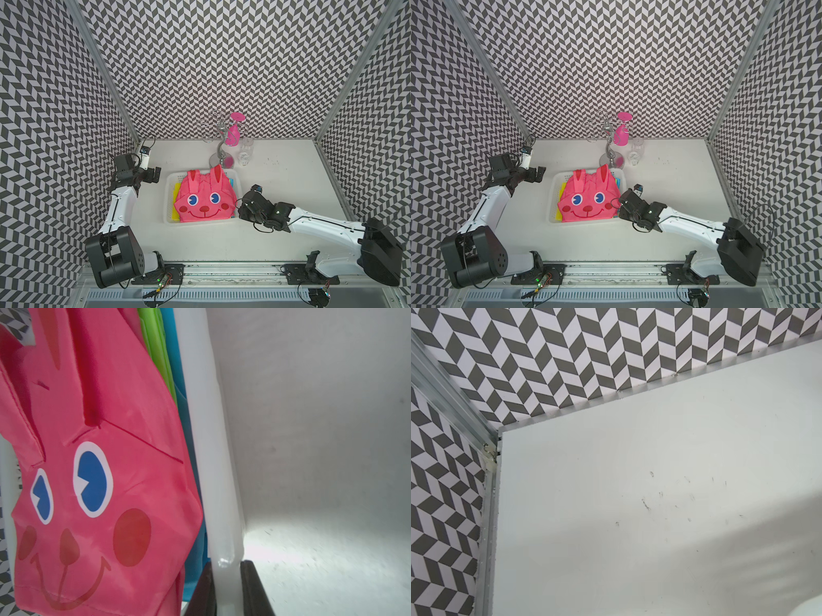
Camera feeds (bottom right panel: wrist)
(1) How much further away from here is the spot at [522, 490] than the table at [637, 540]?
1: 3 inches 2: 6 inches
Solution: 1: 3 inches
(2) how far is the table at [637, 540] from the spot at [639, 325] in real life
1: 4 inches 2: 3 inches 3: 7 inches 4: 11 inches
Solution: 4: 11 inches
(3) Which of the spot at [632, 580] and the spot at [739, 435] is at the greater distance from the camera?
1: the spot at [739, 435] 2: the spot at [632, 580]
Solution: 1: the spot at [739, 435]
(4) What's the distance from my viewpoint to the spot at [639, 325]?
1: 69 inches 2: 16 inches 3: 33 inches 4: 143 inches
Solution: 2: 16 inches
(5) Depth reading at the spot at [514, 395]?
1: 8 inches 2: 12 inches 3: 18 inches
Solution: 3: 18 inches
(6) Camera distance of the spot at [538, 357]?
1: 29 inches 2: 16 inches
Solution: 2: 16 inches
